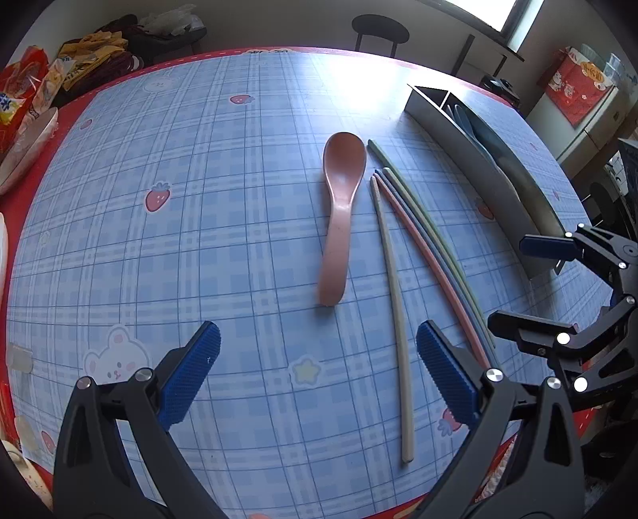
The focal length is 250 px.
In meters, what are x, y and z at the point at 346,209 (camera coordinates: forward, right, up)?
(0.167, 0.019, 0.032)

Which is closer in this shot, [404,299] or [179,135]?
[404,299]

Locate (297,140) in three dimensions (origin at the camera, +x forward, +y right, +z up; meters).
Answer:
(0.217, -0.020, 0.111)

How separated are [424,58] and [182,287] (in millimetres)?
1525

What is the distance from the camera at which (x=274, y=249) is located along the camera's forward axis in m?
0.167

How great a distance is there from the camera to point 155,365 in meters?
0.121

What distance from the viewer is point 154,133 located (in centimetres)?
20.2

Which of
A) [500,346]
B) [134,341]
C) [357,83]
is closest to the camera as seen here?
[134,341]

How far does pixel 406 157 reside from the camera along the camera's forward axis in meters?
0.231

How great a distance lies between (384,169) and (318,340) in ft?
0.518

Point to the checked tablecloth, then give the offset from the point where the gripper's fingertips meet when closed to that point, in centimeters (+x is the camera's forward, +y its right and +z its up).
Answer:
[199,224], offset (3.6, -8.8, 5.9)

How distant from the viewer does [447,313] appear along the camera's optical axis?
0.543 feet

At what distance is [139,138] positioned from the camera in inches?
7.74

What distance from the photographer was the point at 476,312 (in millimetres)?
166

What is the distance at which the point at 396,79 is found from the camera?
1.081ft

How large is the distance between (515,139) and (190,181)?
1.871 feet

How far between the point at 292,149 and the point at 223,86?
0.168 metres

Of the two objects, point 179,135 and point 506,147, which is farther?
point 506,147
